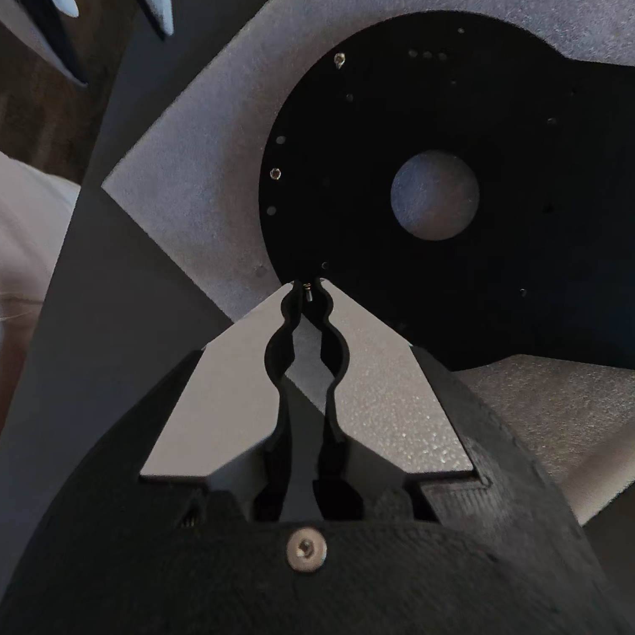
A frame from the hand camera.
Input: Is pixel (237, 62) out past 30 centimeters from the camera? Return a boolean.
Output: False
Input: How far back from the lens is pixel (260, 111)?
Output: Roughly 16.3 centimeters.
Input: closer one? pixel (129, 430) / pixel (127, 235)
Output: Going with pixel (129, 430).
Input: Tell me if the black plate located at (542, 172) is farther away than pixel (213, 388). Return a boolean.
Output: True
Input: Camera-to-pixel (572, 253) range?
Output: Approximately 15.4 centimeters.
Input: i need the depth for pixel (487, 247)
Output: 15.5 centimeters or so.
